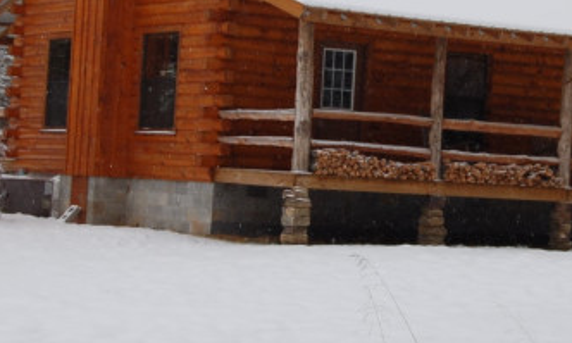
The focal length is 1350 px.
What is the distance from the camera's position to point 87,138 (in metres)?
20.6

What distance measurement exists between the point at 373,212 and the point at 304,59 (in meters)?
3.07

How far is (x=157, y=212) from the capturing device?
65.6 ft

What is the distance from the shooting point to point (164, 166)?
1984cm

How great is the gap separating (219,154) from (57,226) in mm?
2493

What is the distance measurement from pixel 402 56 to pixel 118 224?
5.00 m

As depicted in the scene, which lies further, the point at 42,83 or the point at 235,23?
the point at 42,83

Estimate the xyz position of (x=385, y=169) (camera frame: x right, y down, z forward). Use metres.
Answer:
(1.32, -0.02, 18.04)

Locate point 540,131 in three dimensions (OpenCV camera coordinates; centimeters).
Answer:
(359, -55, 1896)

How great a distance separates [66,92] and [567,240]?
27.3 feet

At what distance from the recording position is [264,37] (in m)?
19.4

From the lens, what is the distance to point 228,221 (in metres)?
18.9

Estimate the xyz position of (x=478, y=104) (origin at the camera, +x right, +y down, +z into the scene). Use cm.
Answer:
(300, -105, 2100)

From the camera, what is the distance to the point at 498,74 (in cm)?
2103

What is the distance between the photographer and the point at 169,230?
1963cm

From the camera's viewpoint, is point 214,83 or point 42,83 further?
point 42,83

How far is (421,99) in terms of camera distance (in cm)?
2048

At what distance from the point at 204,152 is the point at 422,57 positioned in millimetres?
3840

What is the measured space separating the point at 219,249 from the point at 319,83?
149 inches

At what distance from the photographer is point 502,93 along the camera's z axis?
21010 millimetres
